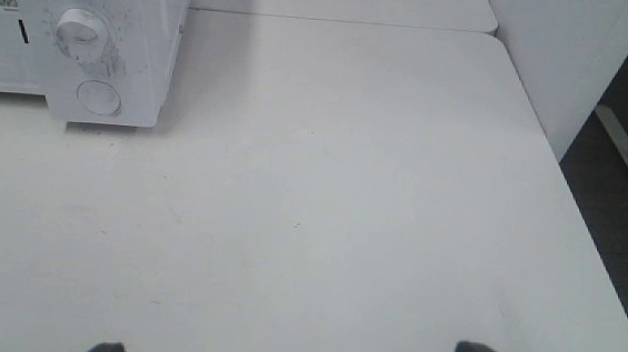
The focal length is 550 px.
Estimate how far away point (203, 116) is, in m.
0.556
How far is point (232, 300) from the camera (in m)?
0.418
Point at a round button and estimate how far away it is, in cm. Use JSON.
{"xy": [98, 96], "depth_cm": 48.4}
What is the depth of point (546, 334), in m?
0.423
